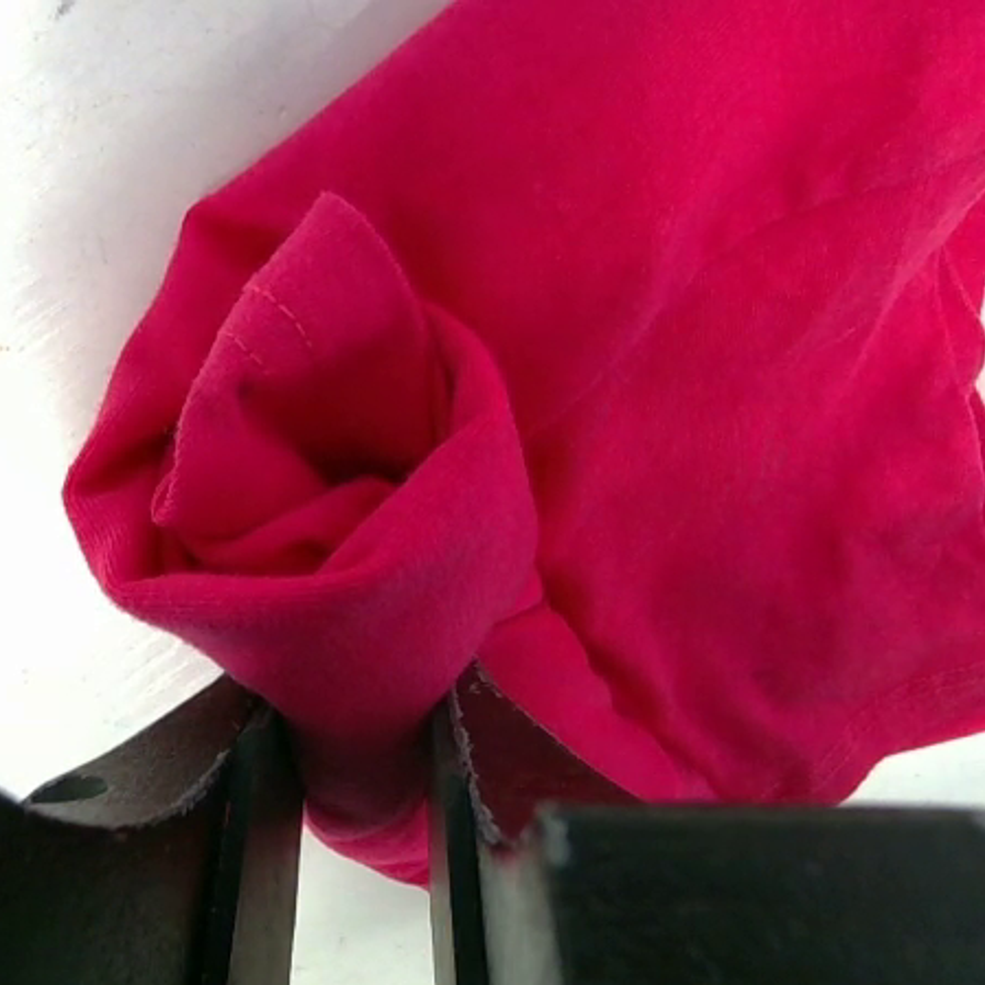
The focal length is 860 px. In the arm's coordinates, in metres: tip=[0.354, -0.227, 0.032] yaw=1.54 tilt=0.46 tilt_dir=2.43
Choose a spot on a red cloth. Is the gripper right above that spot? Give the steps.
Red cloth: at (564, 367)
Spot straight below the gripper: (348, 579)
Gap right in the image: about 0.036 m
Gap up in the image: about 0.042 m
Image right, in the arm's axes = (cos(yaw), sin(yaw)) = (cos(1.54), sin(1.54)) = (0.031, 1.000)
Image up, in the arm's axes = (-sin(yaw), cos(yaw)) = (-1.000, 0.031)
Move = gap right * image right + gap up * image up = 0.036 * (0.031, 1.000) + 0.042 * (-1.000, 0.031) = (-0.041, 0.037) m
Target = tip + move = (0.354, -0.227) + (-0.041, 0.037) = (0.313, -0.190) m
Distance to move = sqrt((-0.041)^2 + 0.037^2) = 0.055 m
Lined up (within 0.02 m)? 0.055 >= 0.02, so no
